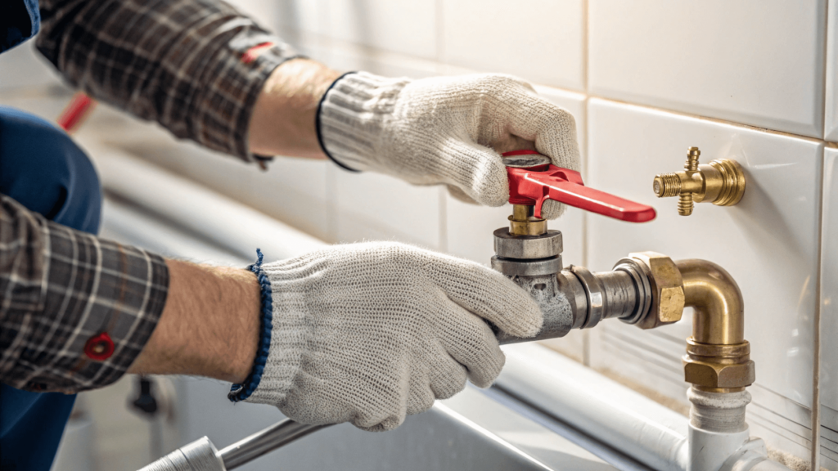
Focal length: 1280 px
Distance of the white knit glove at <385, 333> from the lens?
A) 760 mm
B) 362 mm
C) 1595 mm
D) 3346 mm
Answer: A)
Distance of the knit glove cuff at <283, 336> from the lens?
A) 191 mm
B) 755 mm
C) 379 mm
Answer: B)
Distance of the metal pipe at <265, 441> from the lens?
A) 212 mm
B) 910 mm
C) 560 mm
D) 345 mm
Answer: B)
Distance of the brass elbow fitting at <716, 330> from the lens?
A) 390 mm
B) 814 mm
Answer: B)
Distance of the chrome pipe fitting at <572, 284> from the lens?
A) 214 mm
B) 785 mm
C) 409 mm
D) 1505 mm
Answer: B)
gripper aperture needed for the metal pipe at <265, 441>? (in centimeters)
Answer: 1.7 cm.
